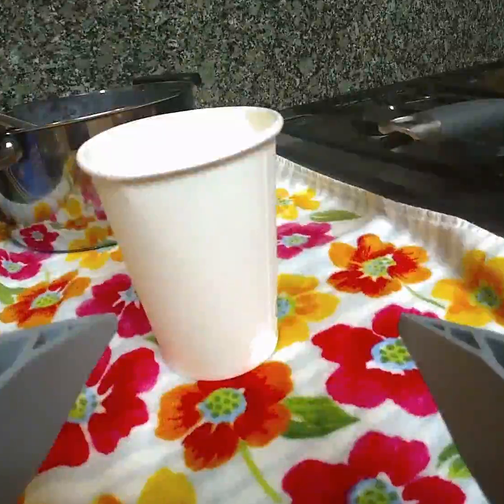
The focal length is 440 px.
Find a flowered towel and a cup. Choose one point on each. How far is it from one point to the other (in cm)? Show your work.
Flowered towel: at (298, 500), depth ~ 13.1 cm
Cup: at (186, 182), depth ~ 14.7 cm
Difference in the image plane ~ 10.7 cm
Depth difference = 14.7 - 13.1 = 1.6 cm
Distance = sqrt(difference in the image plane**2 + depth difference**2) = sqrt(10.7**2 + 1.6**2) = 10.8 cm
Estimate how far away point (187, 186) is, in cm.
14.8
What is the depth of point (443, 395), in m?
0.091
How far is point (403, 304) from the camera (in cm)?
22.5
